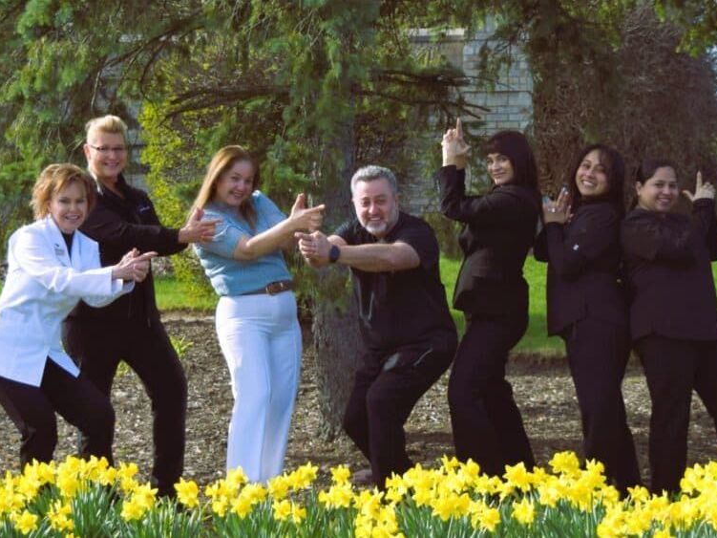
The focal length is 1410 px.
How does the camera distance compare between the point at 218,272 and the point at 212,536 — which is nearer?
the point at 212,536

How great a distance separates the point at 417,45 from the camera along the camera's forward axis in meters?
11.3

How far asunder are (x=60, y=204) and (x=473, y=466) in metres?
2.31

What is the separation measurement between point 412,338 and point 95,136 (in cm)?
162

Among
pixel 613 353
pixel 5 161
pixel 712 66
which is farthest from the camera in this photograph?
pixel 712 66

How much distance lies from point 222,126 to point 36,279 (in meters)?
2.42

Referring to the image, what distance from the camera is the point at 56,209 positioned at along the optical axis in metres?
5.78

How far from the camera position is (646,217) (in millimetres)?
6014

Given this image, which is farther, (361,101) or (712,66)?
(712,66)

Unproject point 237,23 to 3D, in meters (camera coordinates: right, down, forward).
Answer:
(-0.62, -1.25, 7.19)

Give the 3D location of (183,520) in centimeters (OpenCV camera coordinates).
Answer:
(-52, 75, 422)

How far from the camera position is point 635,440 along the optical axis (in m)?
8.56

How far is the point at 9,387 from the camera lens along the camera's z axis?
18.5ft

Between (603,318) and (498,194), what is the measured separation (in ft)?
2.31

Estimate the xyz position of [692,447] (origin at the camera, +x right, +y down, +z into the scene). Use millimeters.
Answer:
(1948, 1041, 8201)

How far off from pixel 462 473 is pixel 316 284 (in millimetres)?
3330

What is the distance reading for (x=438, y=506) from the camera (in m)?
3.90

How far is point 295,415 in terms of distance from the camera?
9.50 meters

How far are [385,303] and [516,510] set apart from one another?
223cm

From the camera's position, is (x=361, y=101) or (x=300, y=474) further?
(x=361, y=101)

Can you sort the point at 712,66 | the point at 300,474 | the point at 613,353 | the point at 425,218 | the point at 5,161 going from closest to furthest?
1. the point at 300,474
2. the point at 613,353
3. the point at 5,161
4. the point at 425,218
5. the point at 712,66

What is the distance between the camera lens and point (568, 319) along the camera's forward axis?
6086 millimetres

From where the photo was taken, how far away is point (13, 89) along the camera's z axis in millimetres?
6992
